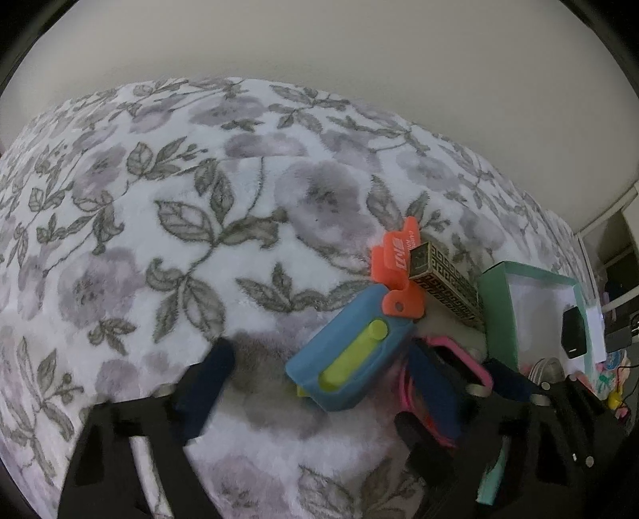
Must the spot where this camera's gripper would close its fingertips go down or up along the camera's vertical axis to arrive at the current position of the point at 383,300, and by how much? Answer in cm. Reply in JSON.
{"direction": "up", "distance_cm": 2.1}

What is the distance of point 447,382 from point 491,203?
0.25 metres

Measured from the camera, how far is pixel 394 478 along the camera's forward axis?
0.10m

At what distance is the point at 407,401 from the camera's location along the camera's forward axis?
0.381ft

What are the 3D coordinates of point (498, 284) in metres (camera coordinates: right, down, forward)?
(0.131, 0.007, 0.144)

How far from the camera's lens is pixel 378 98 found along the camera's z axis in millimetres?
251

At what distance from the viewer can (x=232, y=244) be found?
0.452 ft

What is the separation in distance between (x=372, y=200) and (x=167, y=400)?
0.562ft

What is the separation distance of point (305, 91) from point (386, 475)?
0.36m

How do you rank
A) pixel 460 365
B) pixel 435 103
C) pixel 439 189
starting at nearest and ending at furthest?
pixel 460 365 < pixel 439 189 < pixel 435 103

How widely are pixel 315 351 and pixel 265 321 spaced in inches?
1.27

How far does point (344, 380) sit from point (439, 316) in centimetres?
8.5

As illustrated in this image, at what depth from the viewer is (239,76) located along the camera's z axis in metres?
0.23

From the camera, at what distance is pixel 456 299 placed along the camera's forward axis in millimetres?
128

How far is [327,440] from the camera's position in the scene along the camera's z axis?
0.11 m

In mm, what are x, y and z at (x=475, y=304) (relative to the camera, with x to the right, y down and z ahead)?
(105, 20, 138)

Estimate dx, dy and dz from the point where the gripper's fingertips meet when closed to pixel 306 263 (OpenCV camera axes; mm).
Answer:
(-7, -41, 13)

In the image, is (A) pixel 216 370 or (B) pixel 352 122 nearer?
(A) pixel 216 370

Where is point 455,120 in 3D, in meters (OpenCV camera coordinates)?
(0.190, -0.213, 0.251)

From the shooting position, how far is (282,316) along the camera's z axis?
12.8cm

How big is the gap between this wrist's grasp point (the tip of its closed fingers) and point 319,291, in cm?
2.6

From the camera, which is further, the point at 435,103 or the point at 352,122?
the point at 435,103

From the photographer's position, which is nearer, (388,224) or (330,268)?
(330,268)

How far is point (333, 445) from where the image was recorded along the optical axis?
4.14 inches

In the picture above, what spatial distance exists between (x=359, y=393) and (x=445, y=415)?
0.148 ft

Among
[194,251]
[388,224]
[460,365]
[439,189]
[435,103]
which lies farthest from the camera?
[435,103]

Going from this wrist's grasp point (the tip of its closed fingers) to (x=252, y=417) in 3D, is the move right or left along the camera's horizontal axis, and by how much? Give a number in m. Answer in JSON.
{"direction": "left", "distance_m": 0.032}
